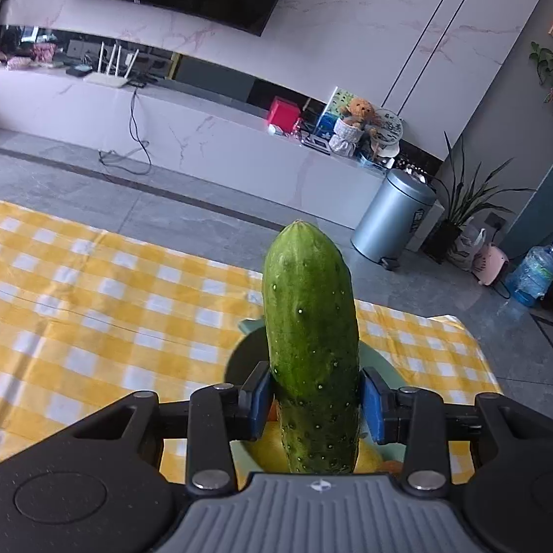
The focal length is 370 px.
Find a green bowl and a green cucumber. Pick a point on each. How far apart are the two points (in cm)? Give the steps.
Green bowl: at (239, 355), depth ≈ 30.9 cm
Green cucumber: at (311, 330), depth ≈ 12.0 cm
Gap across the image ≈ 8.1 cm
Depth gap = 30.9 − 12.0 = 18.9 cm
Total distance = √(gap across the image² + depth gap²) = √(8.1² + 18.9²) = 20.6 cm
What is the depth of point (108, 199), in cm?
117.7
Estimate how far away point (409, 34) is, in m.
1.48
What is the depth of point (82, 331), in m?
0.32
